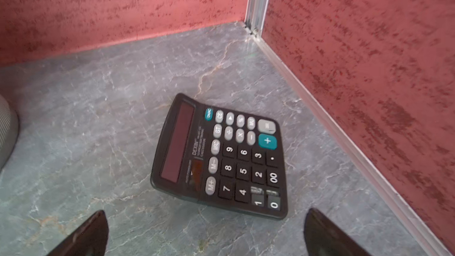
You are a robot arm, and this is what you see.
**Question:** How big is the sideways gap from the hand to the black calculator at (219,157), and which way?
[a] 2.1 centimeters to the right
[b] 2.1 centimeters to the left
**Answer:** [a] 2.1 centimeters to the right

**Question:** Along the line the hand is pointing, how far ahead of the fingertips does the black calculator at (219,157) lie?
[a] 4.4 centimeters
[b] 11.9 centimeters
[c] 2.7 centimeters
[d] 7.2 centimeters
**Answer:** [b] 11.9 centimeters

